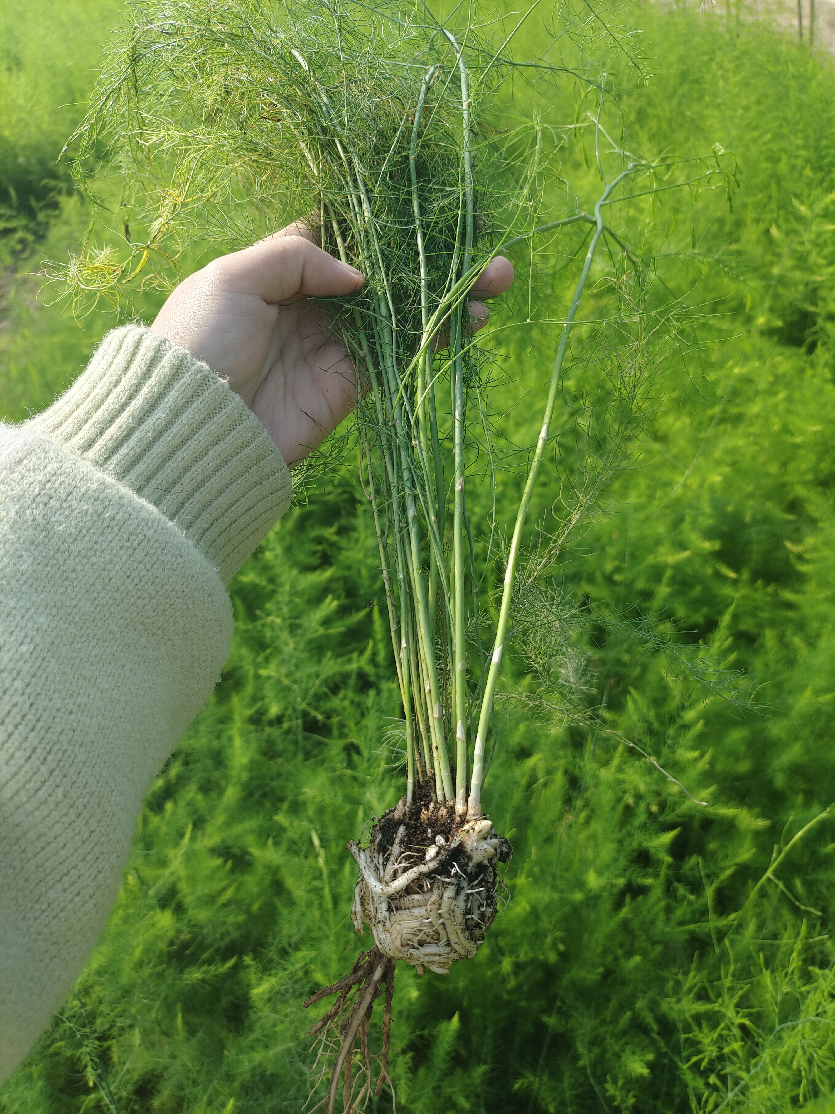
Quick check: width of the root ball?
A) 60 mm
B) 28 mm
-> A)
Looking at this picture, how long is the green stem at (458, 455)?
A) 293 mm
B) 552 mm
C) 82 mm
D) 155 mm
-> A)
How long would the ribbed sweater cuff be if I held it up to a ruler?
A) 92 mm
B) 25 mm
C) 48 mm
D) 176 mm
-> A)
